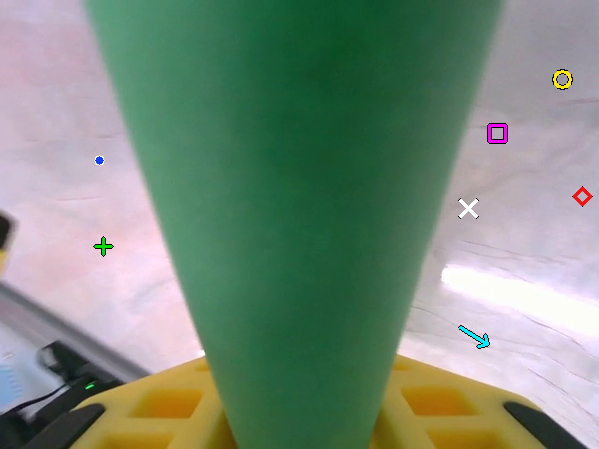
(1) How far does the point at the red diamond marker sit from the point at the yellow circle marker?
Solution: 0.04m
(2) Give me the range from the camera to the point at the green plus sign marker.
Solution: 0.32m
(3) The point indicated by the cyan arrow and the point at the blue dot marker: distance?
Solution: 0.28m
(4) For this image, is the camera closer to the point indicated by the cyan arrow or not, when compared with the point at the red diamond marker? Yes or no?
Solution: No
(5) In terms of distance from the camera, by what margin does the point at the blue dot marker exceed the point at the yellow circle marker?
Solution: 0.15m
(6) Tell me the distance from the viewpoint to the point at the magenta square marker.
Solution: 0.14m
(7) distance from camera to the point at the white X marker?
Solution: 0.15m
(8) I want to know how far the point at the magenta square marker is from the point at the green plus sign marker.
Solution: 0.30m
